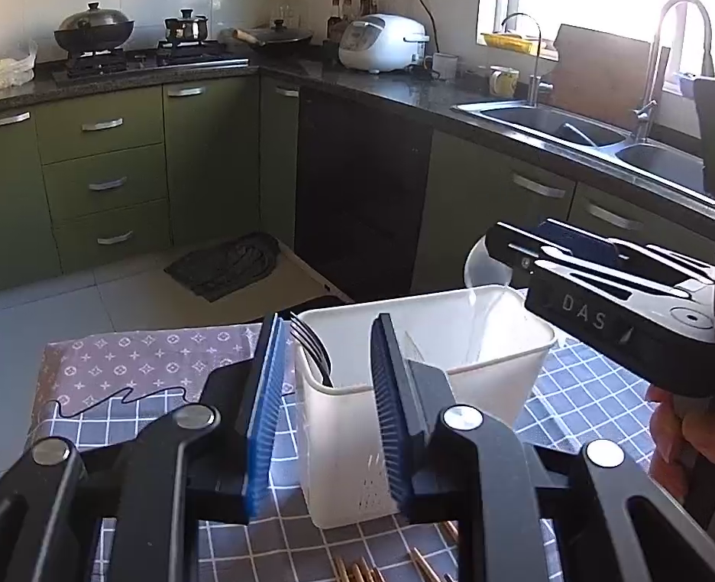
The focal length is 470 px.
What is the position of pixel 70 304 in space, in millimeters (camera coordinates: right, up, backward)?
(-1076, -89, -1547)

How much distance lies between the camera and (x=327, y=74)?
1461 mm

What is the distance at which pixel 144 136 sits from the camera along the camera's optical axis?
1492 millimetres

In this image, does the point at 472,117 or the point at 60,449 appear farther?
the point at 472,117

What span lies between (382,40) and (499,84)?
0.445m

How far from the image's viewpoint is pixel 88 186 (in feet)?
4.755

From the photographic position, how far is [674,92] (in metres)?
1.042

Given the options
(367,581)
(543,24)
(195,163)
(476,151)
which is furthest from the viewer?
(195,163)

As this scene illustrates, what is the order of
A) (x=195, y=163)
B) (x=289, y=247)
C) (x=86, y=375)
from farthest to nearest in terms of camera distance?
(x=289, y=247), (x=195, y=163), (x=86, y=375)

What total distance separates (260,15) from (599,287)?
2347mm

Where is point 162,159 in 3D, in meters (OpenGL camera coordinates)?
(-0.724, 0.472, -1.587)

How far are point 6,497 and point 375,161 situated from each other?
1.328 meters

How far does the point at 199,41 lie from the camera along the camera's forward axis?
1.652 metres

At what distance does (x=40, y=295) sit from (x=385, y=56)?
5.212 feet

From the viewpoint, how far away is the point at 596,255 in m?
0.225

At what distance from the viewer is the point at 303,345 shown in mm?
249

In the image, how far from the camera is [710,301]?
145 millimetres

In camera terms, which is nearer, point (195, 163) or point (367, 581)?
point (367, 581)

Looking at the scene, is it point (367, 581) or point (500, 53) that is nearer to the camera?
point (367, 581)

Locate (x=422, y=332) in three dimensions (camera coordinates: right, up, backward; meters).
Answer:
(0.040, -0.026, -0.288)

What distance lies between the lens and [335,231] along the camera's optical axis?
1.605 meters

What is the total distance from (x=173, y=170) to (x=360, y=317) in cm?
160.3

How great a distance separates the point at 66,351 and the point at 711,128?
53.0 cm
